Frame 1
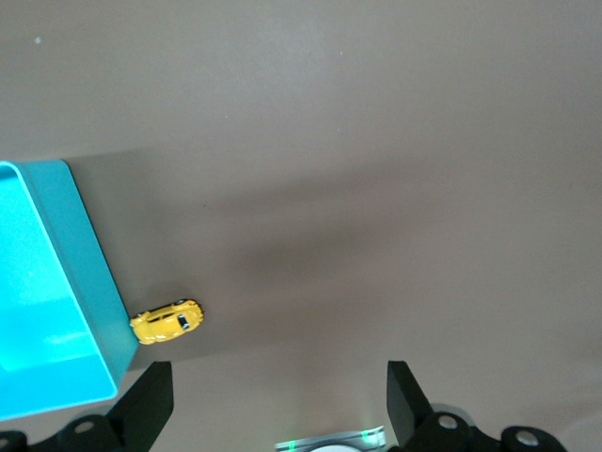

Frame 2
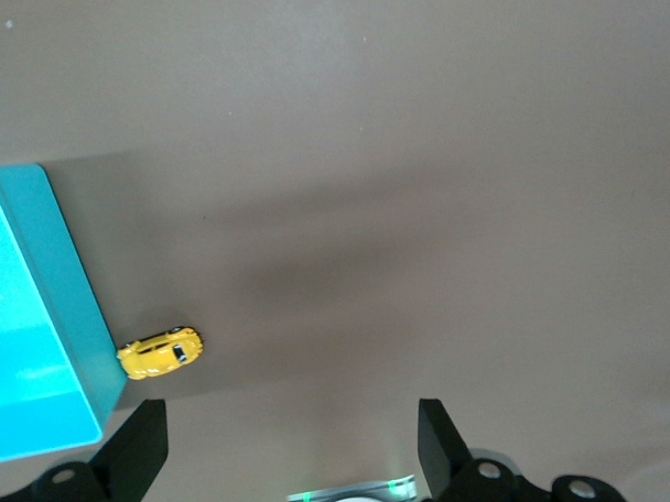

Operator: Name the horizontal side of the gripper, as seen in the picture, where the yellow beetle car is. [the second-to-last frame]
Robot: Left
